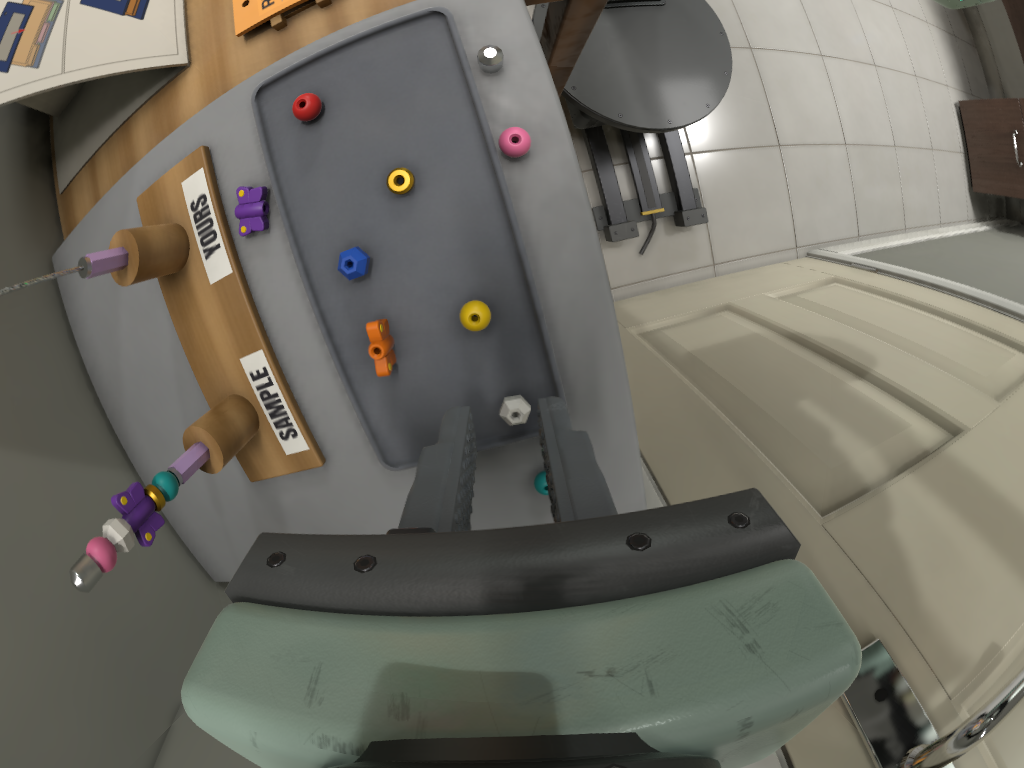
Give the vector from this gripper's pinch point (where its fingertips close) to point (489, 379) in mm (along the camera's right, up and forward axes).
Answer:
(-10, 19, 62)

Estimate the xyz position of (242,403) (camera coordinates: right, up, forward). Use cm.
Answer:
(-16.9, -1.2, 21.6)

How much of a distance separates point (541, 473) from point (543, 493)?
0.01 m

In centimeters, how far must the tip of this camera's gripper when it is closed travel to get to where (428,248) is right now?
10.0

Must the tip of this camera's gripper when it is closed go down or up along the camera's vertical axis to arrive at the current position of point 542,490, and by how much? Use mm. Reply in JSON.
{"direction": "down", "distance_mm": 49}

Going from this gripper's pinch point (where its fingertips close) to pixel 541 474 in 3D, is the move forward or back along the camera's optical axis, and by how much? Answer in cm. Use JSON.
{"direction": "forward", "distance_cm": 8.3}

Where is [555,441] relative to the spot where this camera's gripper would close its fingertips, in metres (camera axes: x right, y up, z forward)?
(0.016, -0.002, -0.036)

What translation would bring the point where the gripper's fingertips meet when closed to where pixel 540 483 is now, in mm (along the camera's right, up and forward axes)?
(20, -45, 79)

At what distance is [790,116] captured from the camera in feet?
2.58

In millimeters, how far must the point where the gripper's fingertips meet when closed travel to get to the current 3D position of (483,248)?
93

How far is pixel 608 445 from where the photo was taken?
0.25 m

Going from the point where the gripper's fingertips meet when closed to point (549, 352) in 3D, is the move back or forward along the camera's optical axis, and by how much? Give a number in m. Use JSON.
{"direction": "forward", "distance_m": 0.052}

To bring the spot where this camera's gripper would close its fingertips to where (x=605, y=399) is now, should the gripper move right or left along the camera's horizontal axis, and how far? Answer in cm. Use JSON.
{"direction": "right", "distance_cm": 5.8}

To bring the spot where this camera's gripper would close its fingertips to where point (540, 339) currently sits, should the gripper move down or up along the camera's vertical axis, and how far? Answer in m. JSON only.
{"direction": "up", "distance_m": 0.040}

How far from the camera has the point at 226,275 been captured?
0.19 metres

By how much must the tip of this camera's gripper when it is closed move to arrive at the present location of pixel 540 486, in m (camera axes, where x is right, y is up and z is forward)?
(0.020, -0.047, 0.079)

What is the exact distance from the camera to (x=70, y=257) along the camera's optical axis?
17.8 cm

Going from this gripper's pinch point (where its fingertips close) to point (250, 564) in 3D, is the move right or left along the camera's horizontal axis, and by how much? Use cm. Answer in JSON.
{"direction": "left", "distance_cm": 5.2}
